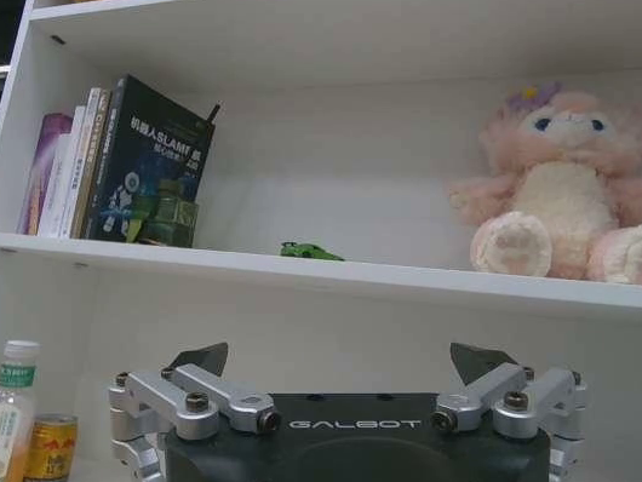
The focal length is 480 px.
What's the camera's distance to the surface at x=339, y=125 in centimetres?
75.7 cm

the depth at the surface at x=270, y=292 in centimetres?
74.0 cm

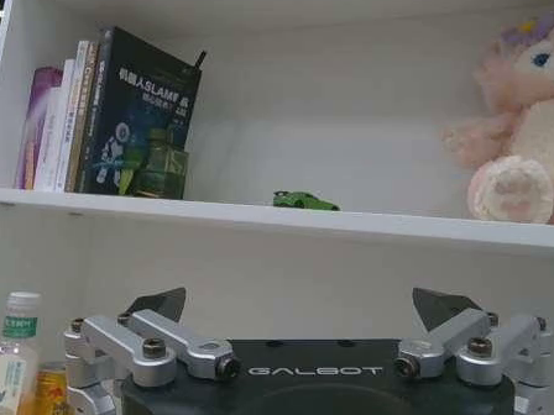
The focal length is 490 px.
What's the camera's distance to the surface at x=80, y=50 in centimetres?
71.0 cm

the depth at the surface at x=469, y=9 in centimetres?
66.3 cm

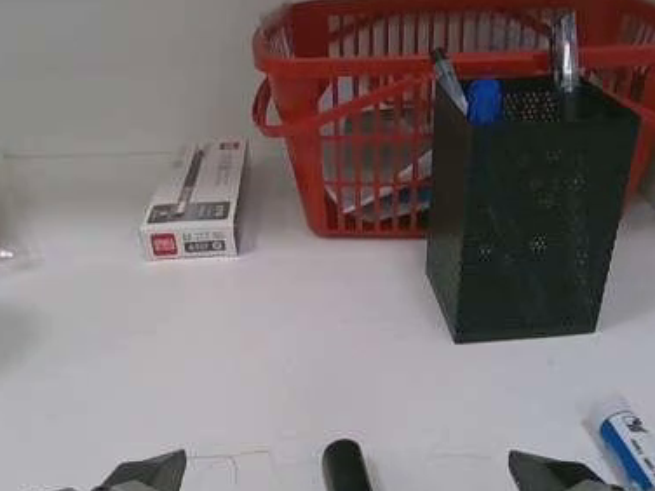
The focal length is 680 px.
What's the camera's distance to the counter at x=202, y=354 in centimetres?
33.2 cm

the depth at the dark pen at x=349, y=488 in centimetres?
23.6 cm

